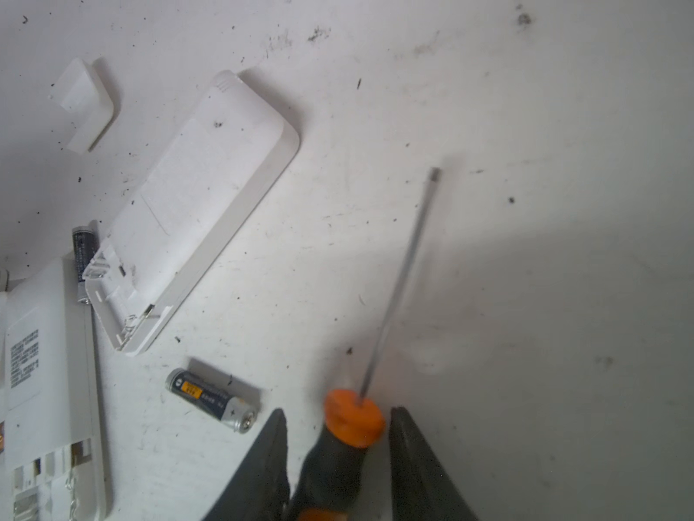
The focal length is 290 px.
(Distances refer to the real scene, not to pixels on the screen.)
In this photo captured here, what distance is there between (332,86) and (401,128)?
38 mm

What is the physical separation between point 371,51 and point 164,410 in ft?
0.569

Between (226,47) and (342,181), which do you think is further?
(226,47)

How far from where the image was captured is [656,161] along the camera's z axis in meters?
0.085

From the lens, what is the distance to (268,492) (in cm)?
7.2

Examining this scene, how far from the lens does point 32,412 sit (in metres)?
0.138

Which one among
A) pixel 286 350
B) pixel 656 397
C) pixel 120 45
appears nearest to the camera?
pixel 656 397

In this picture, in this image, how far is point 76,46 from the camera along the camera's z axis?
0.207 metres

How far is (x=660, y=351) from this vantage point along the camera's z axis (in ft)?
0.261

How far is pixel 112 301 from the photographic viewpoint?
142 millimetres

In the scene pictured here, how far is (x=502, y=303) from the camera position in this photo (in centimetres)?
9.3

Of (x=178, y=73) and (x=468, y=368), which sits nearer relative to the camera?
(x=468, y=368)

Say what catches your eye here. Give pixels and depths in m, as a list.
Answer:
- screwdriver (330, 460): 0.085 m

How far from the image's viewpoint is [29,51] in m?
0.234

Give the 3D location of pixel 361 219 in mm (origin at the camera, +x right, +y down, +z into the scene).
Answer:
(5, -15, 112)

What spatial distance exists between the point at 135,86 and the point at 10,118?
0.504ft

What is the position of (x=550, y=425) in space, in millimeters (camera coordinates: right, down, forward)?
(58, 44, 85)

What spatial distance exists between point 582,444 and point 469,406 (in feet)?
0.094
